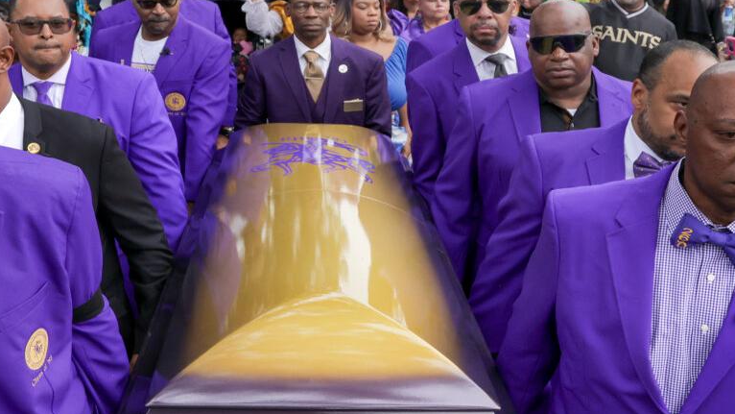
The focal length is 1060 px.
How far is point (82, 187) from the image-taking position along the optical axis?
217 centimetres

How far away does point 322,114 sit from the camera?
4.71 metres

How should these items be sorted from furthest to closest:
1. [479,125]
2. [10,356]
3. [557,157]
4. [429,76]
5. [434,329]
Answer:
[429,76] → [479,125] → [557,157] → [434,329] → [10,356]

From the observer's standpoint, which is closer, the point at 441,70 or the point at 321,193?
the point at 321,193

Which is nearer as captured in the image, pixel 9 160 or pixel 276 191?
pixel 9 160

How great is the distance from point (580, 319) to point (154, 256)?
1.25m

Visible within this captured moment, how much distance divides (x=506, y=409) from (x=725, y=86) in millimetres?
784

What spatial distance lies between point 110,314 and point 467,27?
101 inches

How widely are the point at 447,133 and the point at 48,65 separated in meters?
1.49

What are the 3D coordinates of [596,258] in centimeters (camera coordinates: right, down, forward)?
(46, 11, 219)

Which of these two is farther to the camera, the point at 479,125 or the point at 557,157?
the point at 479,125

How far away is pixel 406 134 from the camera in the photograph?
18.6ft

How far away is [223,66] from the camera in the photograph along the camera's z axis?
15.5 feet

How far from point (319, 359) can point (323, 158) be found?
146 centimetres

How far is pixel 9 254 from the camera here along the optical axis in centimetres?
201

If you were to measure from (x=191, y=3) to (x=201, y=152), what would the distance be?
1555mm

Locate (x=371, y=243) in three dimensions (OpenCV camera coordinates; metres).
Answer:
(0.01, 0.10, 2.84)

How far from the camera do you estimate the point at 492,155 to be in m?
3.49

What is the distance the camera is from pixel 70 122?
2945 millimetres

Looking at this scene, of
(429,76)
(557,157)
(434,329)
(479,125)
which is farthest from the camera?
(429,76)

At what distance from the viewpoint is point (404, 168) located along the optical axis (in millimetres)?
3943

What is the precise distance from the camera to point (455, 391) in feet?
7.06

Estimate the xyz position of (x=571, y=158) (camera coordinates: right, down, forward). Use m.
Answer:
(0.55, -0.13, 2.95)
